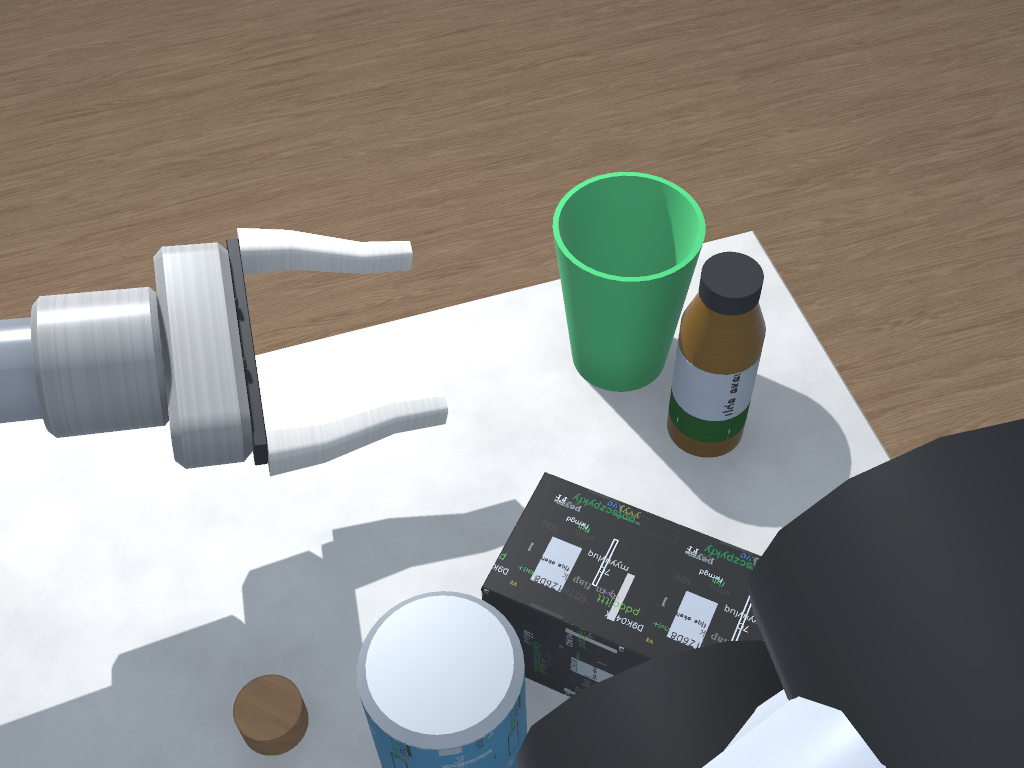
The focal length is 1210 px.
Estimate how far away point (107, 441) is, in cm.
68.8
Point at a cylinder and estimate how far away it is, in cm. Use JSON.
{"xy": [271, 715], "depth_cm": 56.5}
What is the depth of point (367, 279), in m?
1.841
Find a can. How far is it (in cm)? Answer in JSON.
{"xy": [444, 684], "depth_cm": 46.6}
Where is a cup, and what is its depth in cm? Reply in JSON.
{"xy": [625, 244], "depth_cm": 68.7}
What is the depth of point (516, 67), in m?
2.136
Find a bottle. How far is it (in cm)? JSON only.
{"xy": [717, 357], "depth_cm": 60.1}
